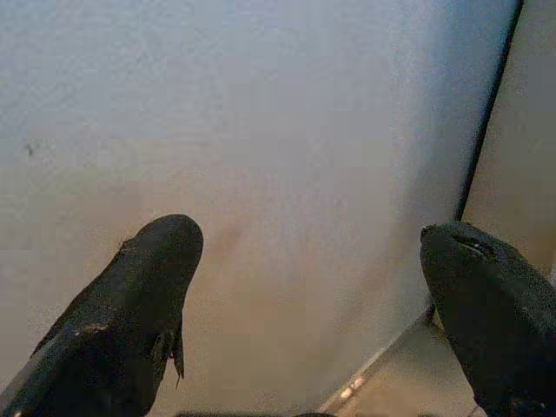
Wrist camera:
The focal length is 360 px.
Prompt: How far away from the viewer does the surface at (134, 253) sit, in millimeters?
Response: Close to 76 millimeters.

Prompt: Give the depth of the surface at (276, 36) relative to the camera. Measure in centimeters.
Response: Looks like 20.5 centimeters.

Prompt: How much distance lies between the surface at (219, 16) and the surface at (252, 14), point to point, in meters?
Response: It comes to 0.020 meters.

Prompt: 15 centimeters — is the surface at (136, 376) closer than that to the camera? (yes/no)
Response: Yes.

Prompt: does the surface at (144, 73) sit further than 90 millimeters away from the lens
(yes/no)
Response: Yes.

